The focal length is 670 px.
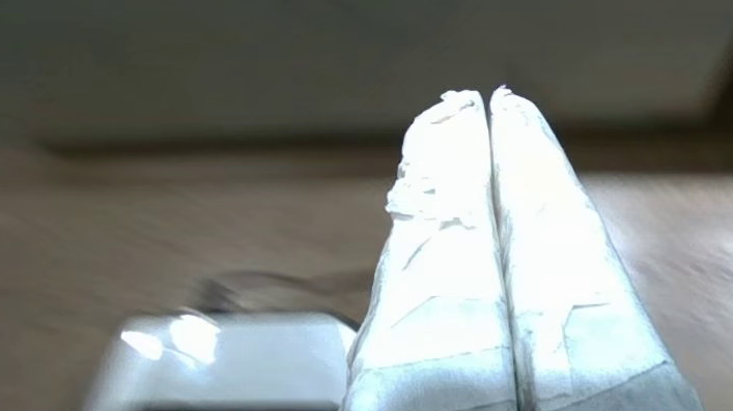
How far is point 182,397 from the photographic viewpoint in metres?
0.78

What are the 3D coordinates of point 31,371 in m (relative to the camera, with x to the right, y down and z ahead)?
(-0.527, 0.261, 1.137)

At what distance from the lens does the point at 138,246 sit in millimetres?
1156

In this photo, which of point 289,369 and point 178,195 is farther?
point 178,195

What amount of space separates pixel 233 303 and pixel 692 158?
72.5 centimetres

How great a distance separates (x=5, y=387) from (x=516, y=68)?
0.95 m

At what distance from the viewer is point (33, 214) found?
123.4 cm

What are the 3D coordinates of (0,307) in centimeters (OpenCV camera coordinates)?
(-60.5, 16.8, 119.0)

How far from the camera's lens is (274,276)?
1.07 meters

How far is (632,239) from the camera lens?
36.90 inches

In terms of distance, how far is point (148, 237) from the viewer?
1.16m

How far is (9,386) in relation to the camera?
1138 mm

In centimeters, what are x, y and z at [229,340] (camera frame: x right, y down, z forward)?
(-15.1, 15.0, 78.6)

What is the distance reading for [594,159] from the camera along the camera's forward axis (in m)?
0.98

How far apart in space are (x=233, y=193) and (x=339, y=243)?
210 mm

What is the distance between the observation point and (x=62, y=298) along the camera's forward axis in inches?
45.82

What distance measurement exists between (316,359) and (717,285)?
555 millimetres

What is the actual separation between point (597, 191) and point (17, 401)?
0.96 metres

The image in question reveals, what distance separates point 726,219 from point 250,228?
2.371 feet
